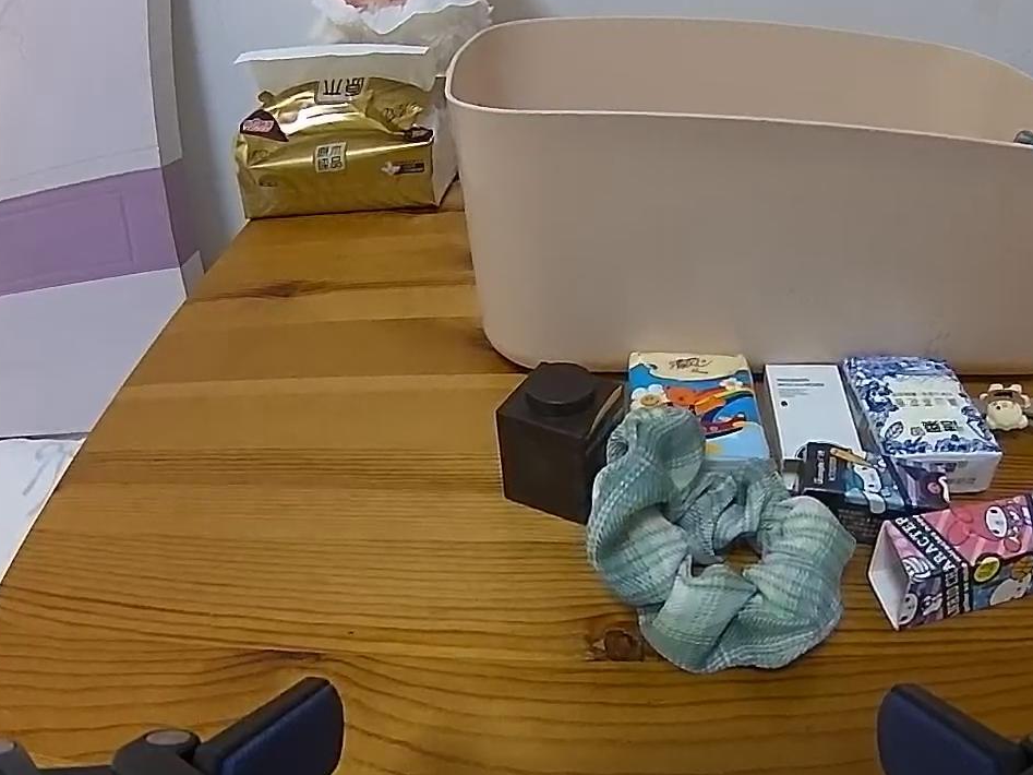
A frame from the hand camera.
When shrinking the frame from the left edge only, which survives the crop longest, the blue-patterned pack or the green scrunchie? The blue-patterned pack.
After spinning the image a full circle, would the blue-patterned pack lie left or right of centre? Right.
